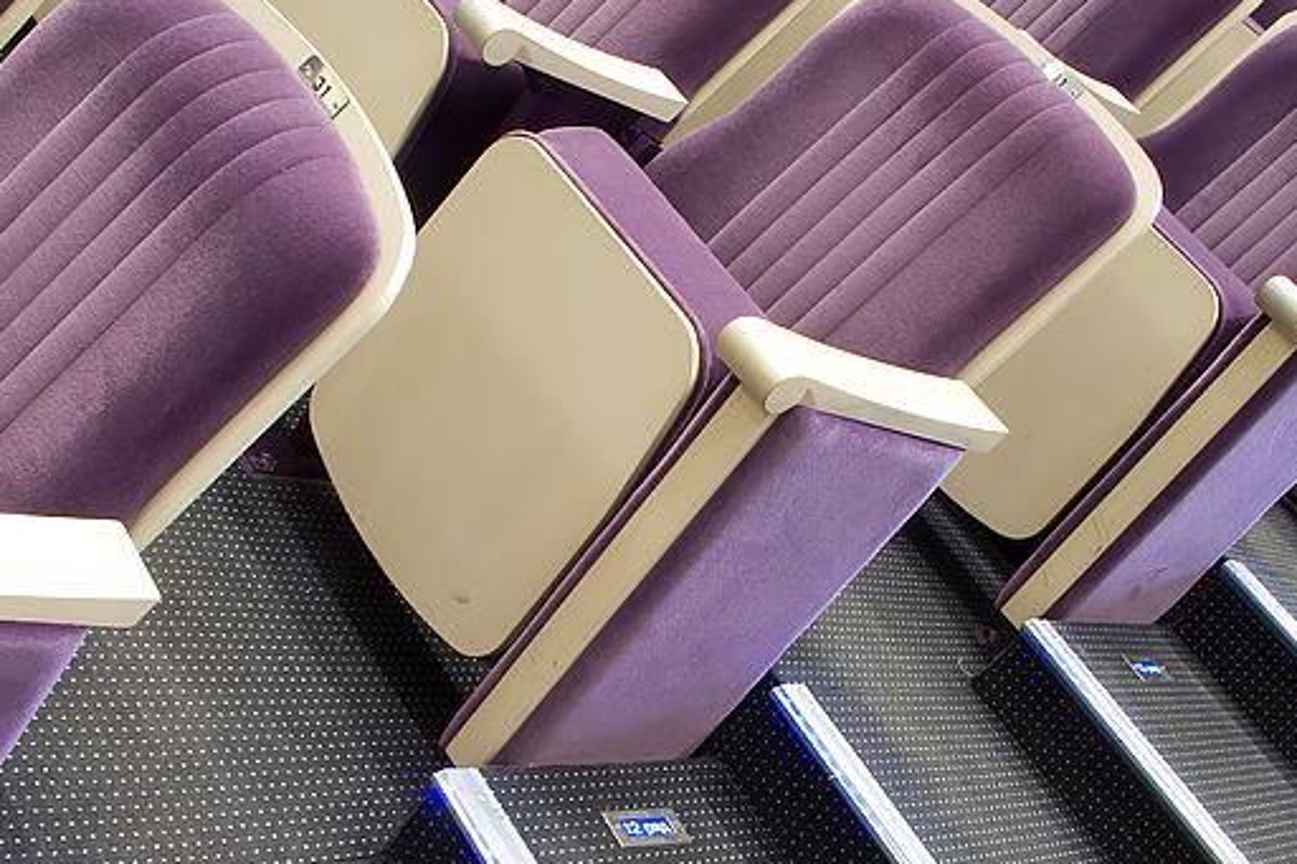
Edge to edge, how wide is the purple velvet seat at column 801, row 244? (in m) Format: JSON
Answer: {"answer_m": 0.5}
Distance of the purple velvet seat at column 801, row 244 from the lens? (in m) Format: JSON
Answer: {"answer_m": 2.6}
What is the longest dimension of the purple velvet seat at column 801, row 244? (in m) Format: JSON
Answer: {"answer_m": 0.9}
